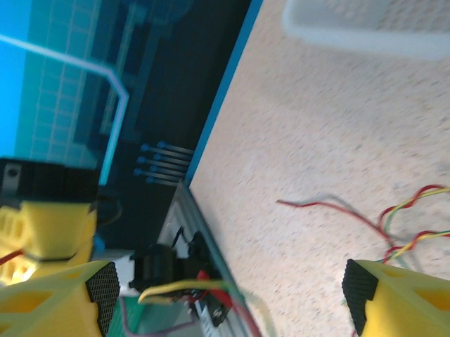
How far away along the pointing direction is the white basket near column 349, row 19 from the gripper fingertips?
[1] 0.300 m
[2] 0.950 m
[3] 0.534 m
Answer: [1]
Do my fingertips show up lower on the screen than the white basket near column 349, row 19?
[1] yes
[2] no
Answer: [1]
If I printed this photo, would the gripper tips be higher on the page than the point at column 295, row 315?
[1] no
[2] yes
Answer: [2]
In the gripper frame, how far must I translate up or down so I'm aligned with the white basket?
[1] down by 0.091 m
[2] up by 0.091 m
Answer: [2]
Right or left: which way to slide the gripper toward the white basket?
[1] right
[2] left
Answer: [1]
